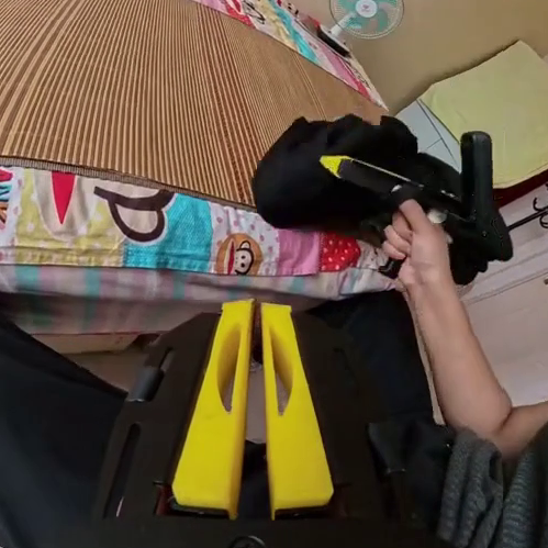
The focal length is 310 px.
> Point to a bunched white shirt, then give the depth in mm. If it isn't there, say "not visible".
not visible
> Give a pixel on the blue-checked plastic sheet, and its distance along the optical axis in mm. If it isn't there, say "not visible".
not visible
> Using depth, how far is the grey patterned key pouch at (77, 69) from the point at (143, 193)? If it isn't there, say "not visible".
not visible
